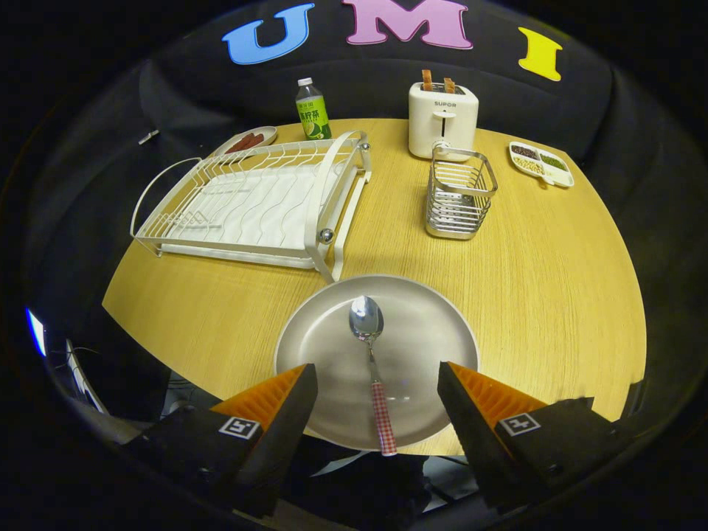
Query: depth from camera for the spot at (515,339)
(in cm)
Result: 20.6 centimeters.
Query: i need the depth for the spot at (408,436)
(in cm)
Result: 15.7 centimeters.
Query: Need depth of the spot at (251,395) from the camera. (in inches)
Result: 3.9 inches.
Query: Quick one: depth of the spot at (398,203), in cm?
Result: 34.6 centimeters.
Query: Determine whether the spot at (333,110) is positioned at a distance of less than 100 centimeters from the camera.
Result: Yes.
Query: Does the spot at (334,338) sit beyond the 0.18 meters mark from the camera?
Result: Yes.
